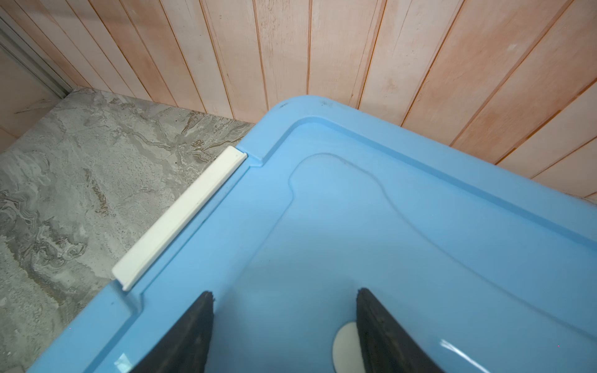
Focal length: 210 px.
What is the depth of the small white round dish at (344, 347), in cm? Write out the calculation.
True size ≈ 1.2 cm
Edges: (332, 352), (360, 346)
Apparent size = sqrt((360 - 332)^2 + (352 - 346)^2) = 29 px
Distance from the camera = focal length * true size / apparent size = 210 * 1.2 / 29 = 8.7 cm
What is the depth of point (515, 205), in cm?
10.6
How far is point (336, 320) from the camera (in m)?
0.093
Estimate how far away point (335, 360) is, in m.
0.087
